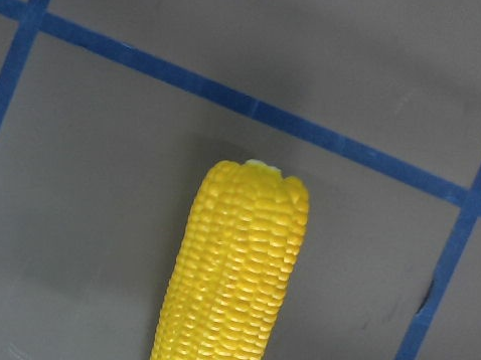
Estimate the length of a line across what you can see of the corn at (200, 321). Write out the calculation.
Actual span ≈ 4.9 cm
Edge pixels: (161, 310), (267, 341)
Apparent span = √((267 − 161)² + (341 − 310)²) = 110 px
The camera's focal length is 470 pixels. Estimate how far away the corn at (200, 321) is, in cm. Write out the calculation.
Depth = focal length × actual span / apparent span = 470 × 4.9 / 110 = 20.9 cm
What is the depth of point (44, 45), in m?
0.226
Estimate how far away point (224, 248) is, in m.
0.192
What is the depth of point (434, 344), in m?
0.239
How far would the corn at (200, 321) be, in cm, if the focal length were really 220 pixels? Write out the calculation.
Depth = focal length × actual span / apparent span = 220 × 4.9 / 110 = 9.8 cm
